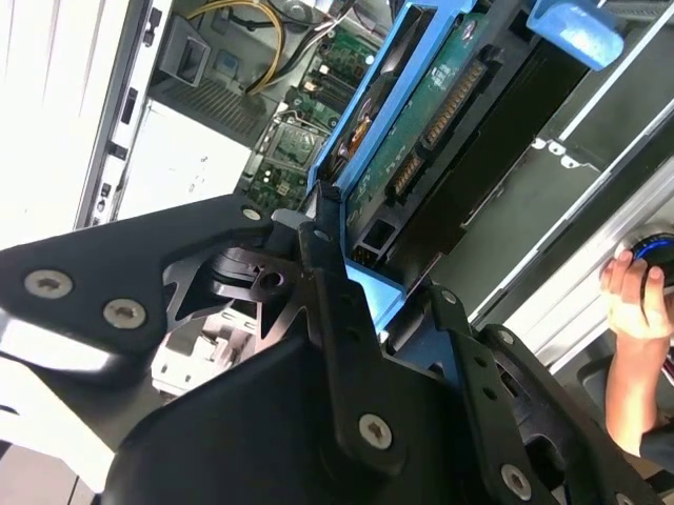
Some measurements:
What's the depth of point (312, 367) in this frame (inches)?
Roughly 3.0 in.
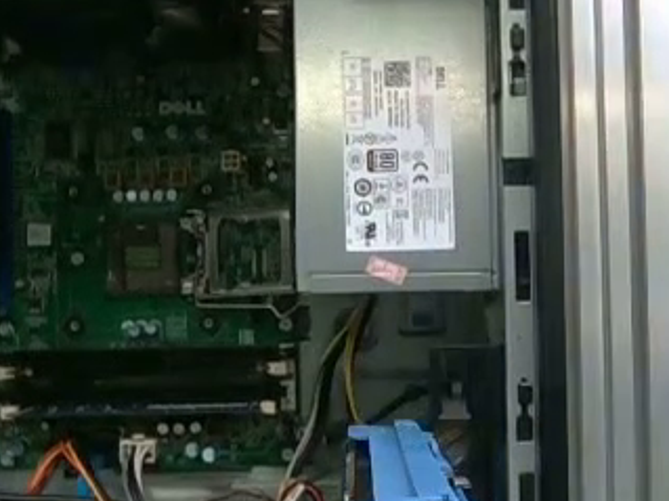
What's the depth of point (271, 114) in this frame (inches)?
Roughly 18.6 in.
